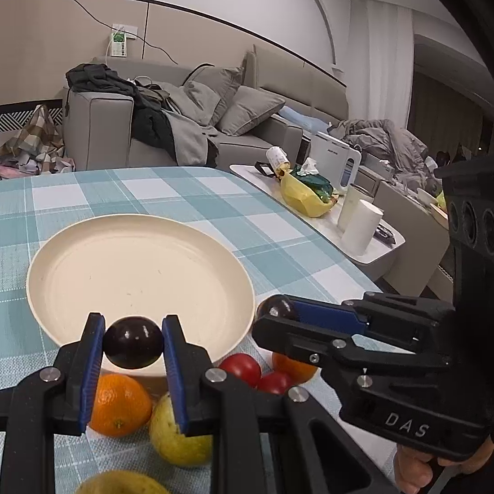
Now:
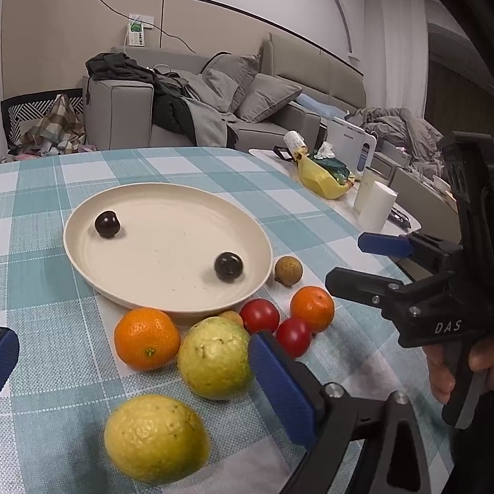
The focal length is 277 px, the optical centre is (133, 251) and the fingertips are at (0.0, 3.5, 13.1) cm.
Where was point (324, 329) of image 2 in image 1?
[307, 379]
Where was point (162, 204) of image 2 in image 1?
[135, 237]
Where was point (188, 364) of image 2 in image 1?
[160, 437]
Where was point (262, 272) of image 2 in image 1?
[243, 320]
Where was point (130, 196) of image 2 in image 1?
[102, 229]
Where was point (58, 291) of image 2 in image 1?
[23, 341]
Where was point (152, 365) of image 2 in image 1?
[122, 433]
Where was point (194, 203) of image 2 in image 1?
[170, 237]
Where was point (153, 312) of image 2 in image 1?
[122, 380]
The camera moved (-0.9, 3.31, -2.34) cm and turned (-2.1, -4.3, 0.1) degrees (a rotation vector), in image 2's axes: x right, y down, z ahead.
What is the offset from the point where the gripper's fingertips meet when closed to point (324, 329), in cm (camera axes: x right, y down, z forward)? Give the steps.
Same point in image 1: (307, 379)
Lens distortion: too large to triangulate
Depth ≈ 20.1 cm
Right of the camera ≈ 17.5 cm
Down from the camera ≈ 7.2 cm
Offset = (right, down, depth) - fingertips = (17.5, 7.2, 20.1) - (0.0, 3.5, 13.1) = (17.5, 3.7, 7.0) cm
Is that point where the fingertips would close? no
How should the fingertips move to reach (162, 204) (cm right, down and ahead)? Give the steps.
Same point in image 1: (135, 237)
Lens distortion: small
Without the rotation = (135, 237) rotated by (2.1, 4.3, -0.1) degrees = (156, 227)
Parallax in y = 227 - 204 = 23 px
Pixels from centre = 227 - 251 = -24 px
Depth = (focal length × move down - pixels from centre × move ahead) / parallax = (277 × 3.31 - (-24) × (-2.34)) / 23 = (916.87 - 56.16) / 23 = 860.71 / 23 = 37.4 cm
Right of the camera = (x - centre x) × depth / focal length = (162 - 133) × 37.4 / 277 = 3.9 cm
Down from the camera = (y - centre y) × depth / focal length = (204 - 251) × 37.4 / 277 = -6.3 cm
Offset = (right, down, depth) - fingertips = (3.9, -6.3, 37.4) - (0.0, 3.5, 13.1) = (3.9, -9.8, 24.3) cm
Is that point where the fingertips would close? no
